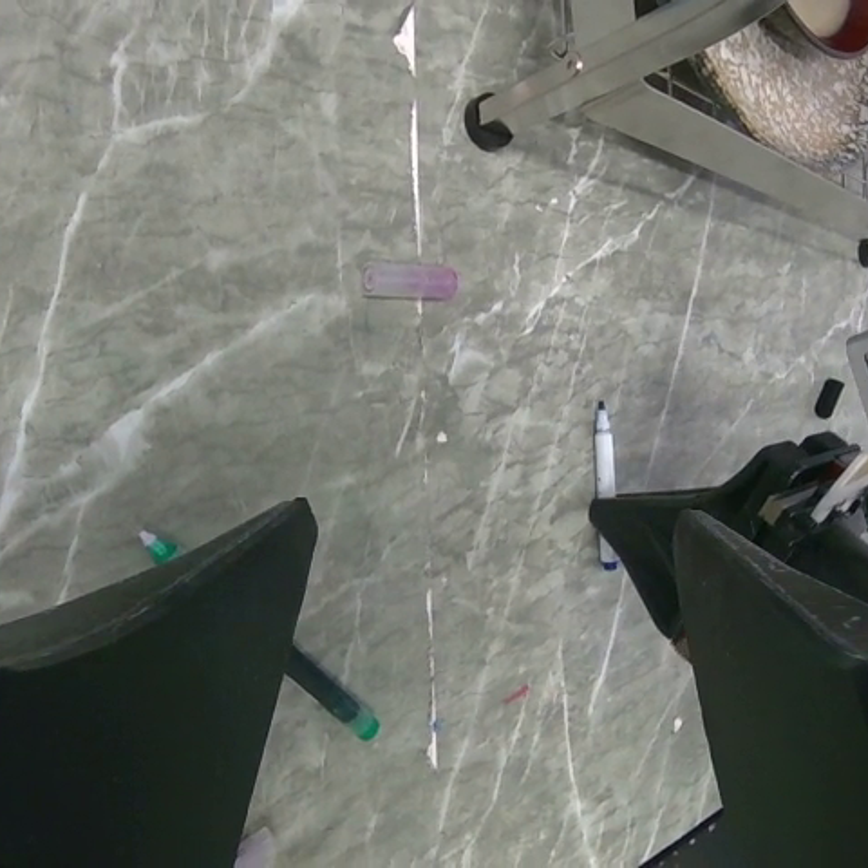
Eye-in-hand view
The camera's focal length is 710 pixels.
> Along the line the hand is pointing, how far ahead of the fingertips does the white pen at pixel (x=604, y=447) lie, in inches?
Close to 5.9 in.
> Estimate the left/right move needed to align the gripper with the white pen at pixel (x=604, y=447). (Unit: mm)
Approximately 48 mm to the right.
